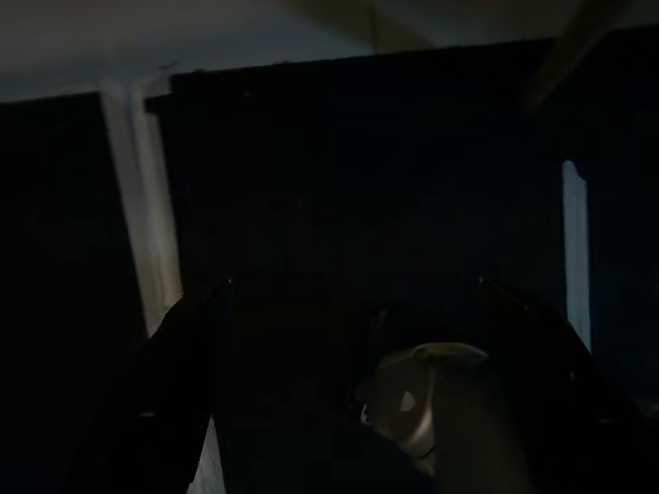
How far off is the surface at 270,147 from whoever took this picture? I'd say 529 millimeters.
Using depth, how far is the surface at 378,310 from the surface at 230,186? It's about 244 millimeters.
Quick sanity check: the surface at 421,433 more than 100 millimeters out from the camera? Yes.
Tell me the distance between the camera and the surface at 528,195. It's 569 millimeters away.
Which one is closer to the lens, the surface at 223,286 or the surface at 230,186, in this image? The surface at 223,286 is nearer.
